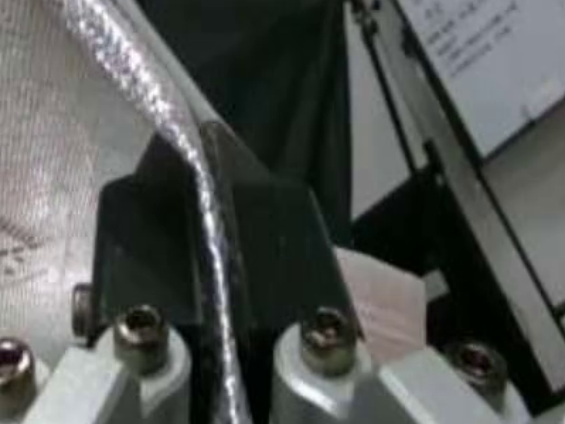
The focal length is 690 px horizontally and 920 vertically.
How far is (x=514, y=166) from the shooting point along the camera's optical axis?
2780mm

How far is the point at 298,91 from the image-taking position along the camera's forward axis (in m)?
1.397

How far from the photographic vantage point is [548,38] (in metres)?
2.475

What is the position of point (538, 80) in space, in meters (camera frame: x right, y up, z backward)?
(0.830, 0.337, -2.492)

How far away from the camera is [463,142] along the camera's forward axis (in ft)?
8.291

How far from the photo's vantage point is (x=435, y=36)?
8.202ft

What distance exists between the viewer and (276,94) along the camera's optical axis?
4.522 feet

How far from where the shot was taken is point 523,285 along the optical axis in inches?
110.16

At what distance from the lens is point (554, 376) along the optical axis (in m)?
2.828

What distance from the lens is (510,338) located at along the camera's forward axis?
2.742 meters

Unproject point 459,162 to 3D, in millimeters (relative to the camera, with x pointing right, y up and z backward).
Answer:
(633, 145, -2732)
